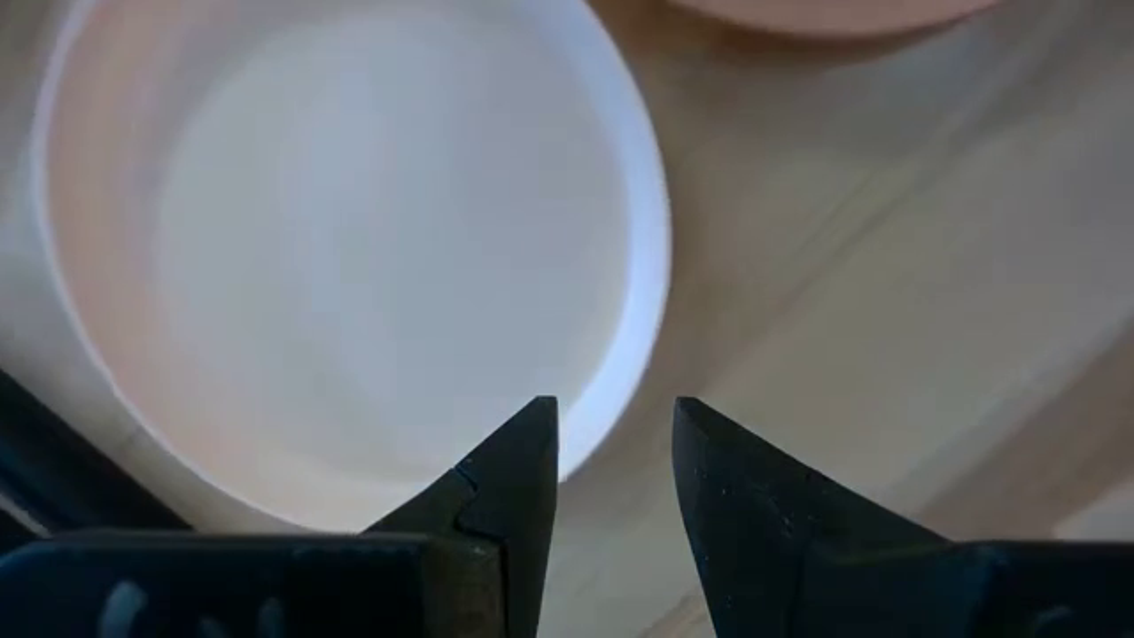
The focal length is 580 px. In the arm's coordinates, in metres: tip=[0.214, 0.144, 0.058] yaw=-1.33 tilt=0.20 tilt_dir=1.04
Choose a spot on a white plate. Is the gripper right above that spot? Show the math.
White plate: at (348, 183)
Spot straight below the gripper: (635, 350)
Offset right in the image: about -0.090 m
Offset up in the image: about 0.048 m
Image right, in the arm's axes = (cos(yaw), sin(yaw)) = (cos(-1.33), sin(-1.33)) = (0.238, -0.971)
Image up, in the arm's axes = (-sin(yaw), cos(yaw)) = (0.971, 0.238)
Move = offset right * image right + offset up * image up = -0.090 * (0.238, -0.971) + 0.048 * (0.971, 0.238) = (0.025, 0.099) m
Goal = tip + move = (0.214, 0.144) + (0.025, 0.099) = (0.239, 0.243) m
Distance to move = sqrt(0.025^2 + 0.099^2) = 0.102 m
Lined up (within 0.02 m)? 0.102 >= 0.02, so no
